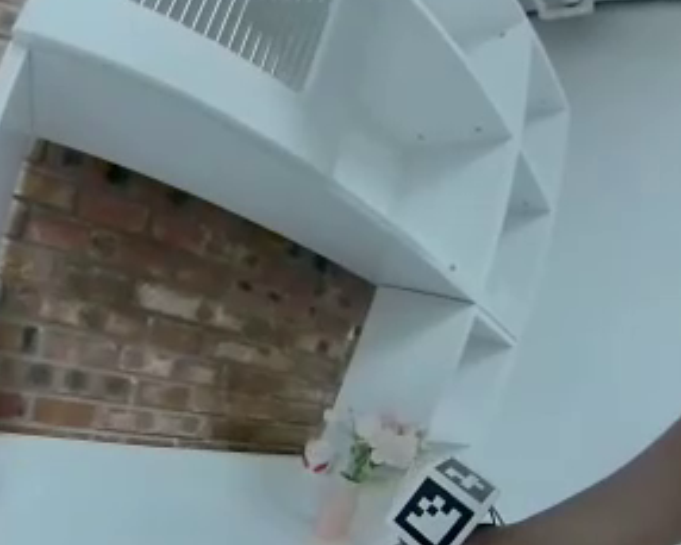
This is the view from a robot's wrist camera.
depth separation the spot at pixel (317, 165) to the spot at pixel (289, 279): 396 millimeters
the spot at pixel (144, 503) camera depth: 417 millimeters
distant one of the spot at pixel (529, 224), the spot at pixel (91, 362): the spot at pixel (529, 224)
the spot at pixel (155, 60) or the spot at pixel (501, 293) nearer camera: the spot at pixel (155, 60)
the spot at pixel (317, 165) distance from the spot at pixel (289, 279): 421 millimeters
